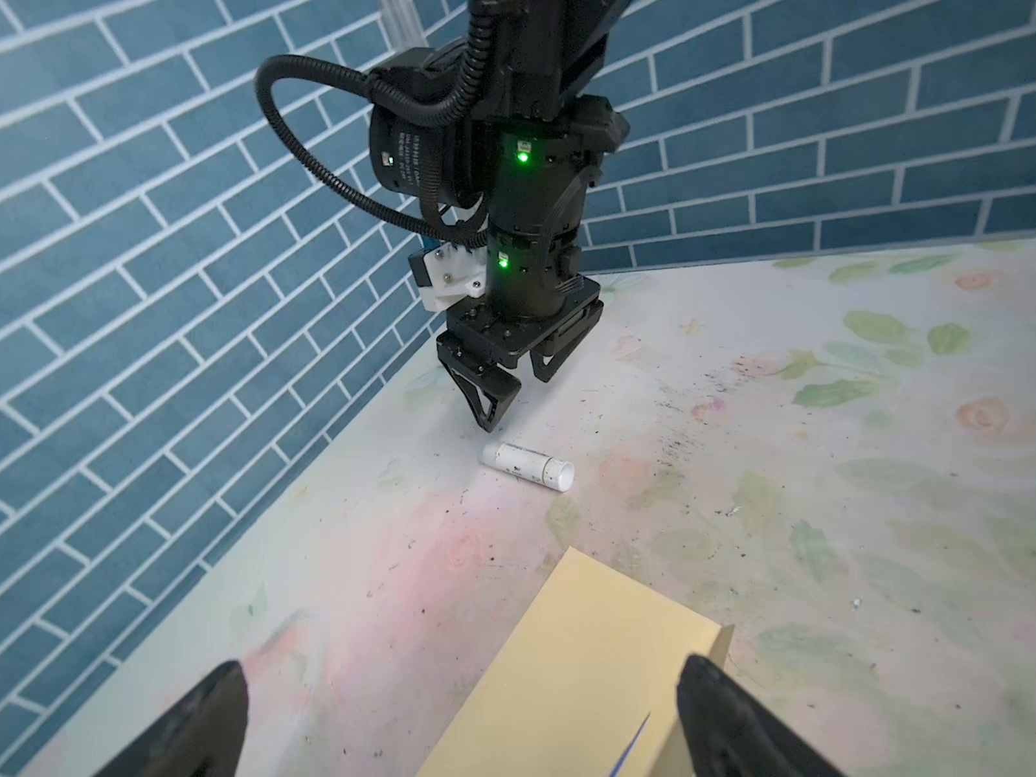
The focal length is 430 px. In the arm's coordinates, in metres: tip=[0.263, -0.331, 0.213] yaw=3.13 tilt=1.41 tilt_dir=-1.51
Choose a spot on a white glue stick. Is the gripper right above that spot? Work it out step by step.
White glue stick: at (527, 464)
Where the gripper would land: below the image
Error right in the image ≈ -0.005 m
Error up in the image ≈ 0.252 m
Image right, in the arm's axes = (cos(yaw), sin(yaw)) = (cos(3.13), sin(3.13)) = (-1.000, 0.012)
Image up, in the arm's axes = (-sin(yaw), cos(yaw)) = (-0.012, -1.000)
Move = error right · image right + error up · image up = -0.005 · (-1.000, 0.012) + 0.252 · (-0.012, -1.000) = (0.002, -0.252) m
New position = tip + move = (0.263, -0.331) + (0.002, -0.252) = (0.265, -0.583) m
Length of the move = √(0.002² + (-0.252)²) = 0.252 m
Lined up (within 0.02 m)? 0.252 ≥ 0.02, so no
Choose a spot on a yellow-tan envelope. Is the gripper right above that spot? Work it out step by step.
Yellow-tan envelope: at (581, 660)
Where the gripper would land: below the image
Error right in the image ≈ 0.004 m
Error up in the image ≈ 0.095 m
Image right, in the arm's axes = (cos(yaw), sin(yaw)) = (cos(3.13), sin(3.13)) = (-1.000, 0.012)
Image up, in the arm's axes = (-sin(yaw), cos(yaw)) = (-0.012, -1.000)
Move = error right · image right + error up · image up = 0.004 · (-1.000, 0.012) + 0.095 · (-0.012, -1.000) = (-0.005, -0.095) m
New position = tip + move = (0.263, -0.331) + (-0.005, -0.095) = (0.258, -0.426) m
Length of the move = √((-0.005)² + (-0.095)²) = 0.095 m
Lined up (within 0.02 m)? 0.095 ≥ 0.02, so no
